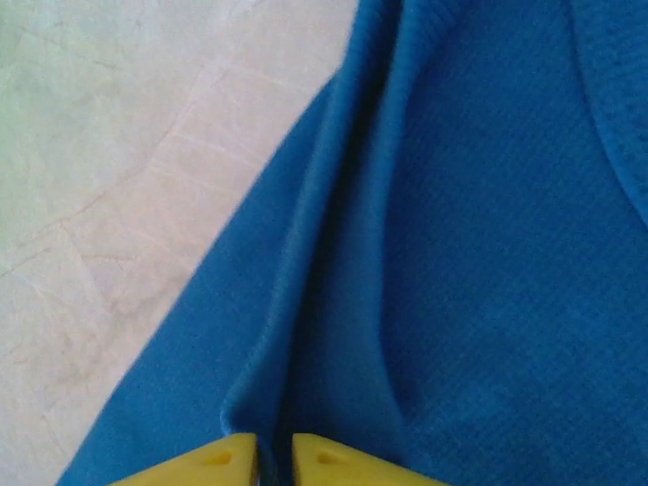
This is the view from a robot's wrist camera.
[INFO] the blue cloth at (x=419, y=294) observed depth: 9.7 centimeters
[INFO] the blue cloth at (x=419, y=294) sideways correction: 3.1 centimeters right
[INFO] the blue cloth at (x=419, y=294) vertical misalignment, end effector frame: 2.7 centimeters up
